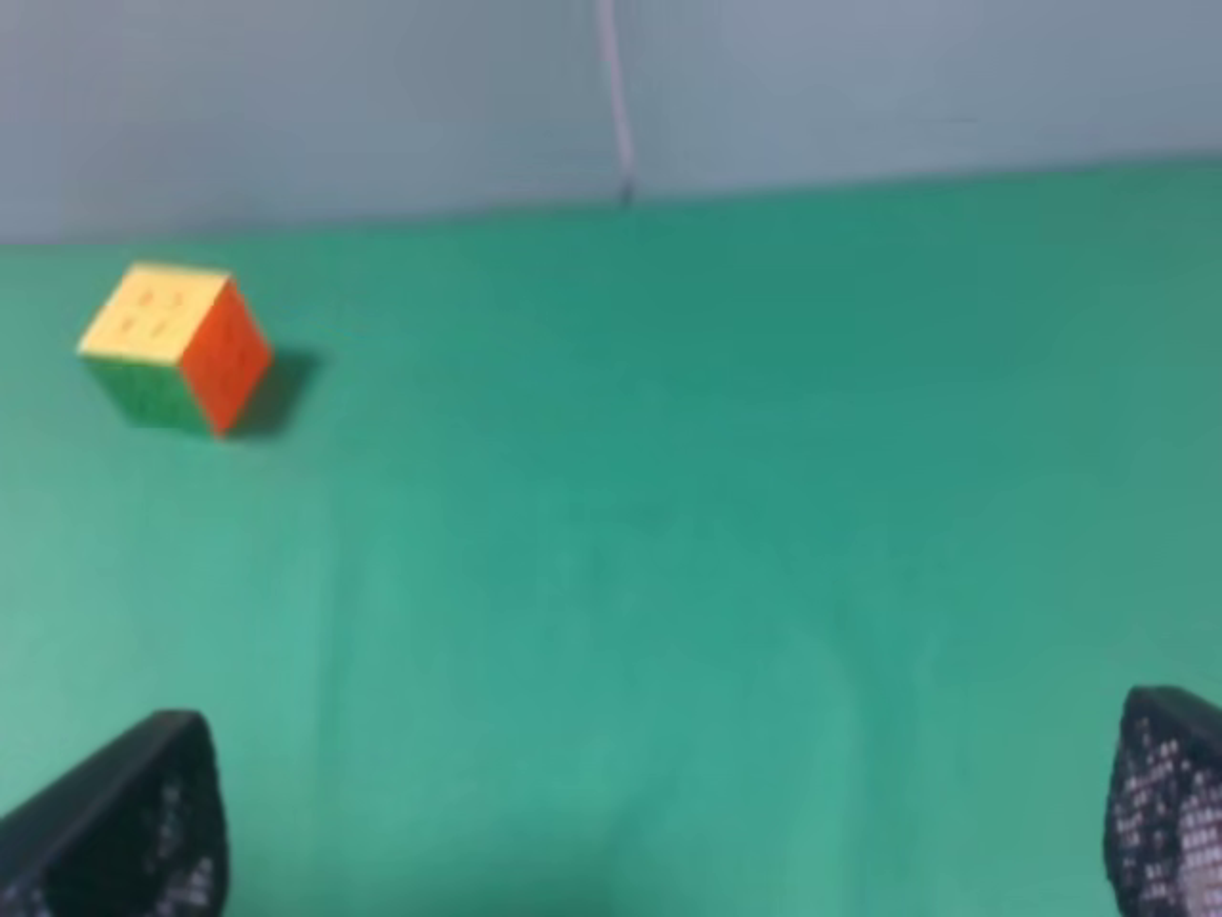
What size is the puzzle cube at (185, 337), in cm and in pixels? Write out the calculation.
Physical span ≈ 9.0 cm
Endpoints: (133, 421), (225, 274)
Span in the image = √((225 - 133)² + (421 - 274)²) = 173 px
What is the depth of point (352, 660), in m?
0.50
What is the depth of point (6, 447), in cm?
59.2
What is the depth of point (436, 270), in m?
0.64
